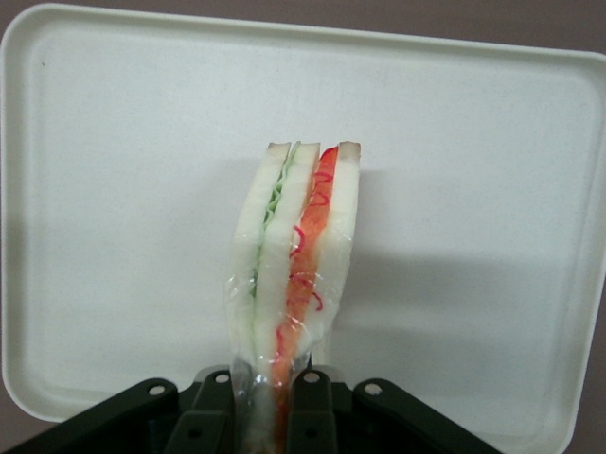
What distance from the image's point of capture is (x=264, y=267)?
5.50 inches

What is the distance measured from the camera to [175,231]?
0.24 m

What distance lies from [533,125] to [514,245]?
7.6 cm

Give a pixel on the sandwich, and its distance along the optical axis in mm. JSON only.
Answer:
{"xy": [295, 274], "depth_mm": 140}

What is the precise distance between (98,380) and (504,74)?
0.33 m

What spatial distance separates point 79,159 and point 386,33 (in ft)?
0.69

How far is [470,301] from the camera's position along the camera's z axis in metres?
0.24

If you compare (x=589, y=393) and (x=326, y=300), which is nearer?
(x=326, y=300)

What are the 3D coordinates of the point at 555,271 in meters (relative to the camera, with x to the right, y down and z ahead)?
(0.161, 0.026, 0.236)

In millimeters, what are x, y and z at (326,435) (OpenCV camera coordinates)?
(5, 47, 85)

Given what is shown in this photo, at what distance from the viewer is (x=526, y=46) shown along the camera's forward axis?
8.69 inches

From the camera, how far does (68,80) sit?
23.0 centimetres

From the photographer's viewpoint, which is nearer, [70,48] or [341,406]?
[341,406]

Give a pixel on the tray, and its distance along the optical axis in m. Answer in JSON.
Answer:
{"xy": [114, 189], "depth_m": 0.238}

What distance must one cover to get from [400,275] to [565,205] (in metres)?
0.11

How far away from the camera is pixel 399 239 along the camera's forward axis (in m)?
0.23

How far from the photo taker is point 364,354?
0.24 meters

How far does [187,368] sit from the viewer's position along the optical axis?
9.85 inches

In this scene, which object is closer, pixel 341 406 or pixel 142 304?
pixel 341 406
